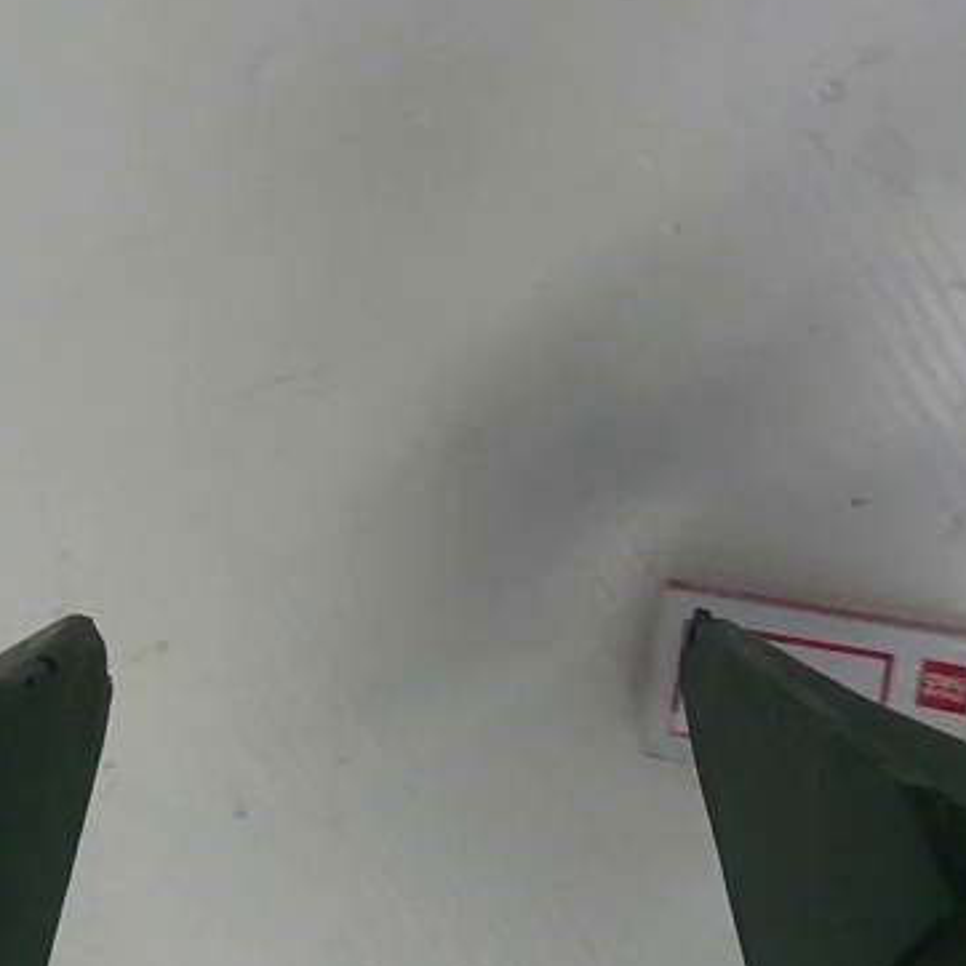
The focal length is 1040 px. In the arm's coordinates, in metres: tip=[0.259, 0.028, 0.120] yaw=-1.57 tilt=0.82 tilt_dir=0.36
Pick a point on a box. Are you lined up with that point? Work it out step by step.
Box: pixel (932, 673)
Spot straight below the gripper: (555, 545)
Offset right in the picture ~ 0.081 m
Offset up in the picture ~ -0.021 m
Picture right, in the arm's axes = (cos(yaw), sin(yaw)) = (cos(-1.57), sin(-1.57)) = (0.001, -1.000)
Picture up, in the arm's axes = (-sin(yaw), cos(yaw)) = (1.000, 0.001)
Move = offset right * picture right + offset up * picture up = 0.081 * (0.001, -1.000) + (-0.021) * (1.000, 0.001) = (-0.021, -0.081) m
New position = tip + move = (0.259, 0.028) + (-0.021, -0.081) = (0.238, -0.053) m
Length of the move = sqrt((-0.021)**2 + (-0.081)**2) = 0.084 m
Lined up (within 0.02 m)? 0.084 >= 0.02, so no
